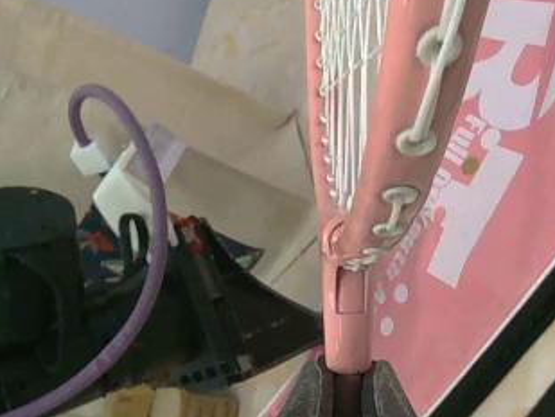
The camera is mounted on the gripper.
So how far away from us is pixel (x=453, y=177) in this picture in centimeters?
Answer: Its depth is about 43.7 cm.
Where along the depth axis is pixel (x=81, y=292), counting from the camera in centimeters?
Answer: Estimated at 35.5 cm.
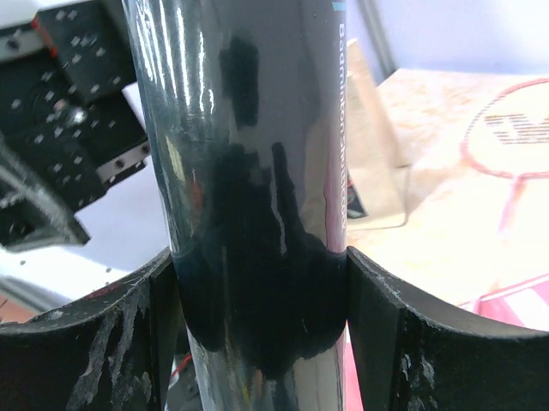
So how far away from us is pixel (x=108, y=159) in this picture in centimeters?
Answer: Its depth is about 20.3 cm.
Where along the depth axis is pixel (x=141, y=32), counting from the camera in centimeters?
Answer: Estimated at 8.5 cm.
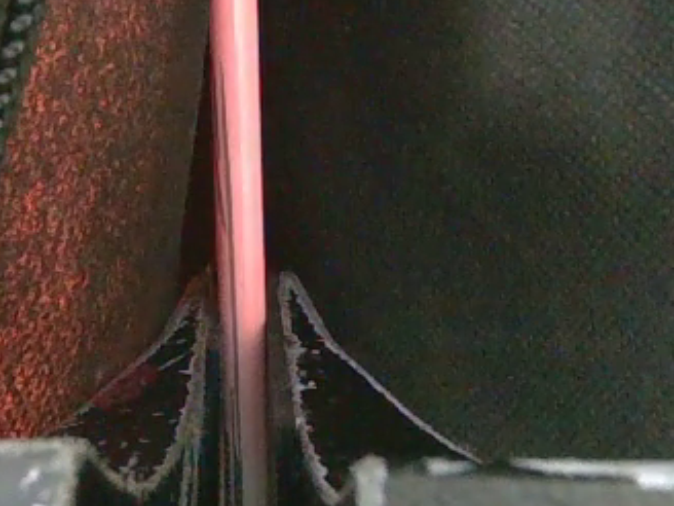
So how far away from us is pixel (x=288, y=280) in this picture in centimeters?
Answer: Its depth is about 13.8 cm.
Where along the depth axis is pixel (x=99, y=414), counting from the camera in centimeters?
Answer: Estimated at 8.4 cm.
